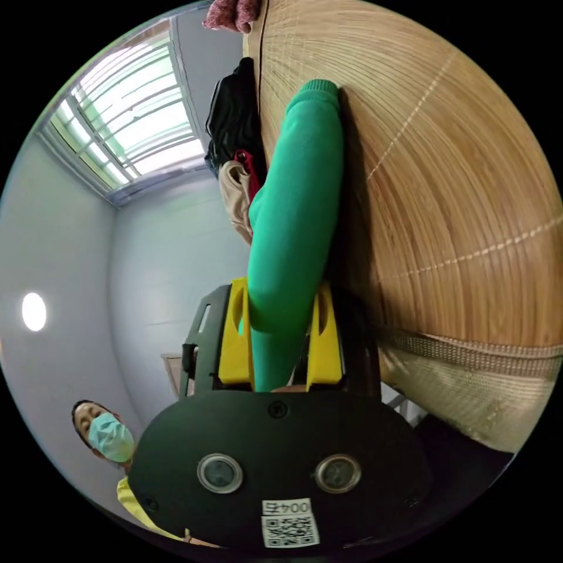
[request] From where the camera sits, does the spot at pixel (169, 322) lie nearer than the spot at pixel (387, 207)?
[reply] nope
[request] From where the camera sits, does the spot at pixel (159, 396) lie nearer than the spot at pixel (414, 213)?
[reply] nope
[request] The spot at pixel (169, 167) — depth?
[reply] It's roughly 7.1 feet from the lens.
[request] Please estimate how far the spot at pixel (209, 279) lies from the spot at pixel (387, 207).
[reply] Just about 8.2 feet.
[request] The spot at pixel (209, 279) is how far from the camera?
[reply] Its depth is about 7.6 feet.
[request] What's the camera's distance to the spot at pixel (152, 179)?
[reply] Around 7.0 feet.
